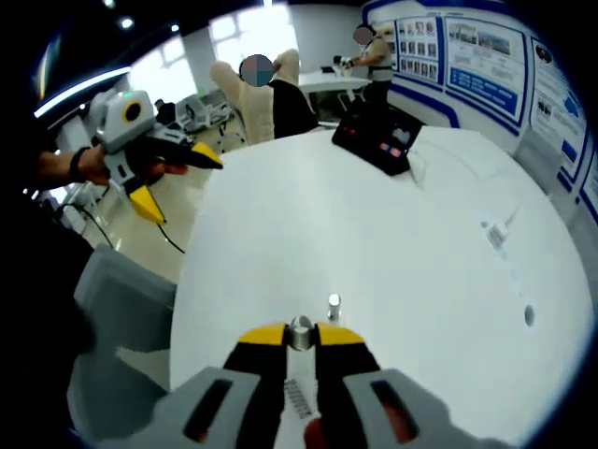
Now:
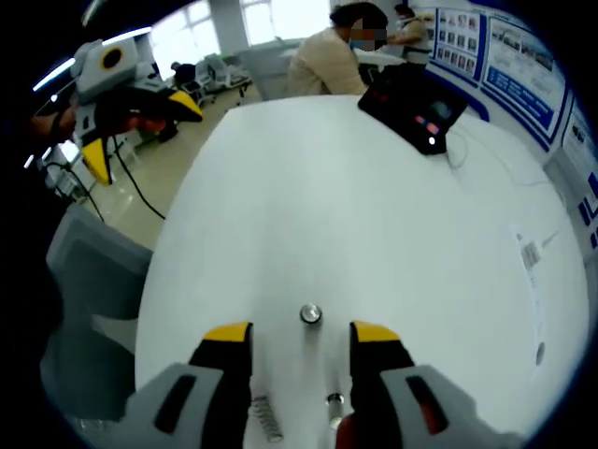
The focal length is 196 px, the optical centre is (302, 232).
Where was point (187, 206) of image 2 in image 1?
[203, 242]
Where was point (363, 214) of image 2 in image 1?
[345, 232]
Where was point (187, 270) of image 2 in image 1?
[213, 292]
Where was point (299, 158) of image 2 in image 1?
[290, 195]
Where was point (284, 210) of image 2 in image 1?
[286, 237]
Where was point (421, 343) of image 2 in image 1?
[407, 317]
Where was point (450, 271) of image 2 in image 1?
[420, 262]
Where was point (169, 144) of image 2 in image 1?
[156, 186]
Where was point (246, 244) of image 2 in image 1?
[260, 266]
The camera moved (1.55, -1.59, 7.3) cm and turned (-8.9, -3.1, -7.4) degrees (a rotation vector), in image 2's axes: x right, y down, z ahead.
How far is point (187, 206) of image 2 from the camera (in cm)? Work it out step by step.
Match in image 1: (203, 242)
Lens distortion: too large to triangulate
Depth by eye ~ 27.0 cm
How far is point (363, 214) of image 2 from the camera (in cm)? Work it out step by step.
Match in image 1: (345, 232)
Lens distortion: small
Corrected for the turn = (345, 232) rotated by (8.9, 3.1, 7.4) degrees = (358, 208)
Parallax in y = 208 - 214 = -6 px, too small to triangulate
Depth by eye ~ 22.7 cm
